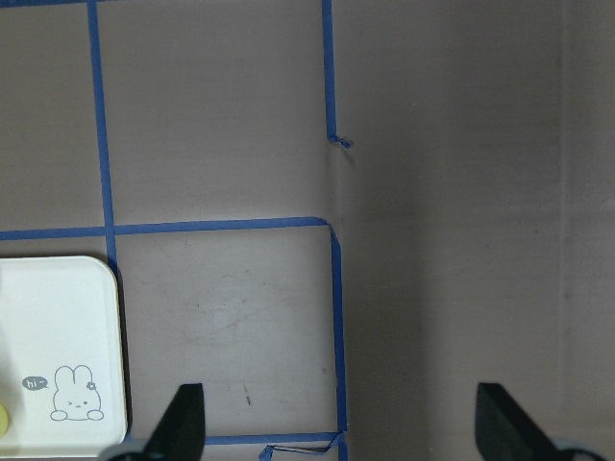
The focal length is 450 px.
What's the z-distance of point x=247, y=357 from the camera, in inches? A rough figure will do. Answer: Approximately 19 inches.
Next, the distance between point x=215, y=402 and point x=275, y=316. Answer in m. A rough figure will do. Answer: About 0.12 meters.
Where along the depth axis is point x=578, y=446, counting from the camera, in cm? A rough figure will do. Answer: Somewhere near 49 centimeters.
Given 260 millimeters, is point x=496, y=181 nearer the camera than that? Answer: no
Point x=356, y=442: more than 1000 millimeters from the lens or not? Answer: no
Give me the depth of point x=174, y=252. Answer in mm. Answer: Close to 477 millimeters.
